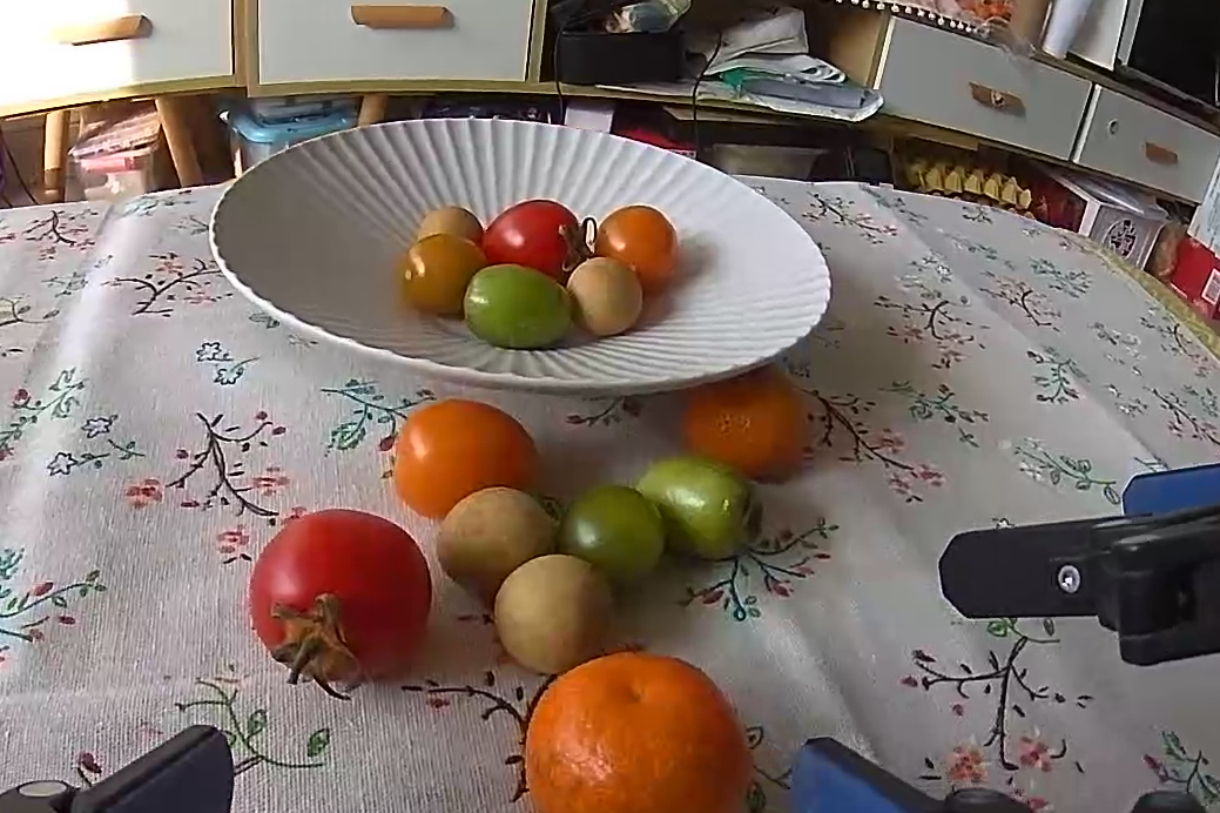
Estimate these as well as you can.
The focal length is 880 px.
Give your best guess for how wide the red tomato seen at column 341, row 593 is. (Unit: cm) Just the number. -> 3.9
i need the depth for the white ribbed bowl
(Unit: cm) Just the number. -> 30.8
Depth of the orange tomato seen at column 464, row 456 from the viewer, in cm? Just the number. -> 21.7
